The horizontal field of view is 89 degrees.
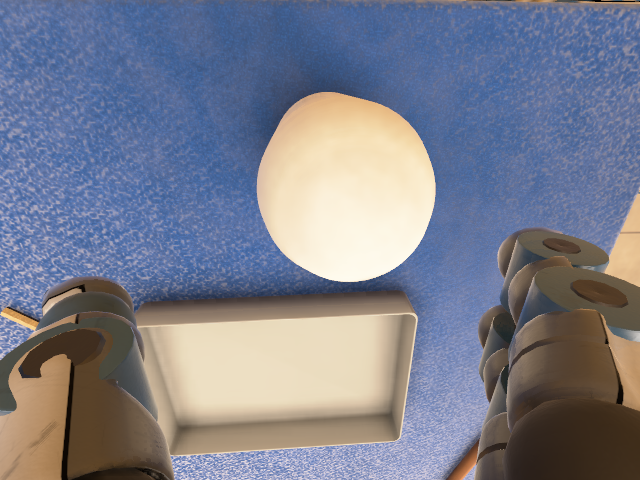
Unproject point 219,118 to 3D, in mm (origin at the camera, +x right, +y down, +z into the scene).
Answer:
(-99, -120, 320)

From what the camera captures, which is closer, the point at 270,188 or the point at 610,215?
the point at 270,188

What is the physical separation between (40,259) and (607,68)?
640mm

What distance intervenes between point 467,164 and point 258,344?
0.346 metres

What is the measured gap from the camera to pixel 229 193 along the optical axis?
0.354 meters

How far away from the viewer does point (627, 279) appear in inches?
52.86

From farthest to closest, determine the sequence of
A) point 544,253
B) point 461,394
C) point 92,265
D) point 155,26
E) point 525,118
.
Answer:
point 461,394 > point 92,265 > point 525,118 > point 155,26 > point 544,253

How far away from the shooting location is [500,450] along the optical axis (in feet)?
0.235

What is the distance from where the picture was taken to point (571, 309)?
6.3 centimetres

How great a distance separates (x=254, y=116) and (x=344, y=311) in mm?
234

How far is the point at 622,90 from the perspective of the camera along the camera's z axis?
0.330 meters

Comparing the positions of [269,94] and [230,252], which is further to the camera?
[230,252]

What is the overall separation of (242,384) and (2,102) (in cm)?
42.5

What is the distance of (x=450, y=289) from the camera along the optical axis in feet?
1.399

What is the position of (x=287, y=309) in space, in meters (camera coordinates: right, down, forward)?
(-0.039, 0.083, 0.385)

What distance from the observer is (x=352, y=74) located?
12.19 inches

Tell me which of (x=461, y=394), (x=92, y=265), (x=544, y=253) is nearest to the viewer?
(x=544, y=253)

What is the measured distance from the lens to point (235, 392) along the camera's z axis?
48.3cm

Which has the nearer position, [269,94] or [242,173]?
[269,94]

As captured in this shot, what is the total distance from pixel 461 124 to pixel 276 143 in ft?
0.794

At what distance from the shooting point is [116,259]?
0.381 metres

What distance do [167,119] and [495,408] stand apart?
0.345 meters

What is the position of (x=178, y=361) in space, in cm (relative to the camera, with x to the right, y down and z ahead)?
(-19.7, 16.9, 45.1)
